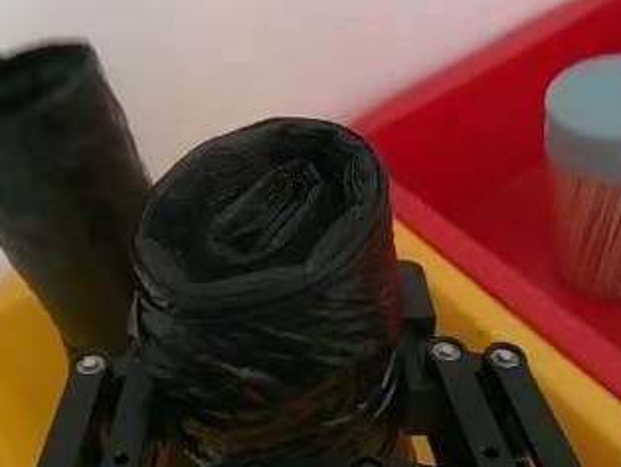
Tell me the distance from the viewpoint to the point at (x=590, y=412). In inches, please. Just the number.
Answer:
8.0
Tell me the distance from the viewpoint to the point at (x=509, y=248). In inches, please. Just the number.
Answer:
14.5
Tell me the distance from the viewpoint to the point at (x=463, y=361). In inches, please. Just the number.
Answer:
6.2
